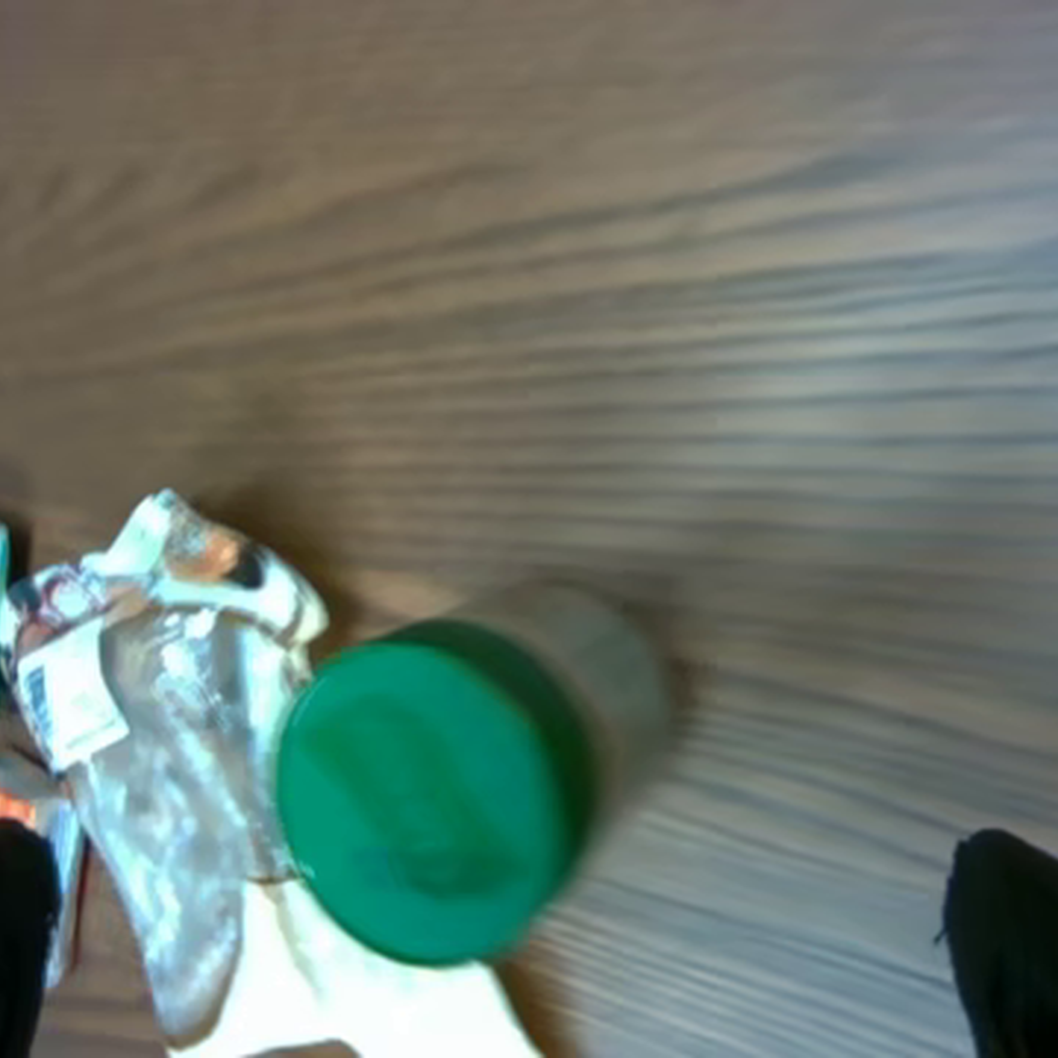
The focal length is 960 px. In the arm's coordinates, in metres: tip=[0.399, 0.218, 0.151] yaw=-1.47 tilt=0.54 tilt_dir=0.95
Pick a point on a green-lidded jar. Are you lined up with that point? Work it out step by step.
Green-lidded jar: at (480, 730)
Spot straight below the gripper: (779, 619)
Gap right in the picture ≈ -0.040 m
Gap up in the picture ≈ -0.010 m
Picture right, in the arm's axes = (cos(yaw), sin(yaw)) = (cos(-1.47), sin(-1.47)) = (0.101, -0.995)
Picture up, in the arm's axes = (-sin(yaw), cos(yaw)) = (0.995, 0.101)
Move = gap right · picture right + gap up · picture up = -0.040 · (0.101, -0.995) + (-0.010) · (0.995, 0.101) = (-0.014, 0.039) m
Goal = tip + move = (0.399, 0.218) + (-0.014, 0.039) = (0.385, 0.257) m
Length of the move = √((-0.014)² + 0.039²) = 0.041 m
Lined up (within 0.02 m)? 0.041 ≥ 0.02, so no
